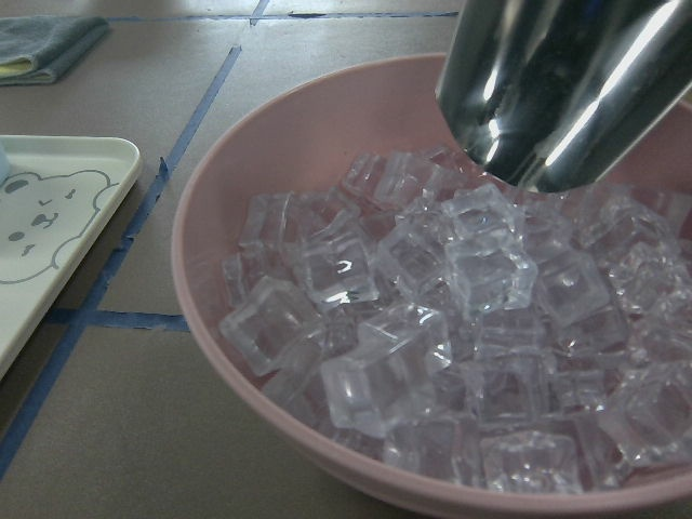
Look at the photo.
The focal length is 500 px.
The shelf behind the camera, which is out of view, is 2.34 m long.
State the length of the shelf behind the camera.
2.34 m
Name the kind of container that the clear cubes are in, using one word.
Bowl
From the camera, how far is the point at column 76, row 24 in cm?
50.5 cm
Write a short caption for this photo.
Pink bowl of clear cubes
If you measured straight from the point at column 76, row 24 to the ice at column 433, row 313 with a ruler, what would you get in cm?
51.8 cm
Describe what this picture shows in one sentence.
A pink bowl full of clear, ice-like cubes sits on a grey surface marked with blue tape, with a shiny metal object above it and a white tray with a bear drawing to the left.
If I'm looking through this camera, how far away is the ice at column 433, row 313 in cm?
17.3 cm
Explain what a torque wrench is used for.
It tightens a bolt or nut to a set amount of turning force.
